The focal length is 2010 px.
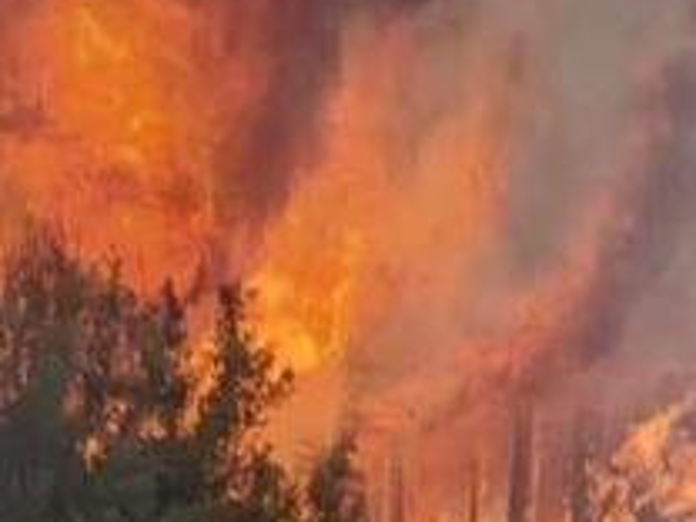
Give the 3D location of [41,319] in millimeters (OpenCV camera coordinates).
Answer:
(-1639, 314, 10709)

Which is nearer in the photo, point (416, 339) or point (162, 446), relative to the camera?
point (162, 446)

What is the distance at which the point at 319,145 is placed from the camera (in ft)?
45.4

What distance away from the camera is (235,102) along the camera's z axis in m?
13.5

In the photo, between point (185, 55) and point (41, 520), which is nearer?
point (41, 520)

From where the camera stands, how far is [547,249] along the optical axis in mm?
14353

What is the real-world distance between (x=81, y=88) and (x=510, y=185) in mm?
3211

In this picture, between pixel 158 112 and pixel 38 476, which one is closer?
pixel 38 476

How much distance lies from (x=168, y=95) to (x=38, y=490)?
13.1ft

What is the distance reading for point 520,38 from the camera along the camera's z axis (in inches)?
573

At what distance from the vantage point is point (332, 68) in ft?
46.1

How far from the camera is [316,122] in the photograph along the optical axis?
13.9 m

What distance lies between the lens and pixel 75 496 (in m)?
10.0

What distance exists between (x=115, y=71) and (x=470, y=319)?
300 cm

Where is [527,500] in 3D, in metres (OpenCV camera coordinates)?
(1.21, 1.62, 13.63)

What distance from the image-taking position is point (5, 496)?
32.6 ft

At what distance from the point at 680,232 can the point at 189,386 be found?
16.8ft

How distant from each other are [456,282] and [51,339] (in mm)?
4243

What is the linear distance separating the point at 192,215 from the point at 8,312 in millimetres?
2574

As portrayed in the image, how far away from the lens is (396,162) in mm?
14092

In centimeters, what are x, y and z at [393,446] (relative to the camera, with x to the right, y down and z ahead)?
(30, 123, 1333)
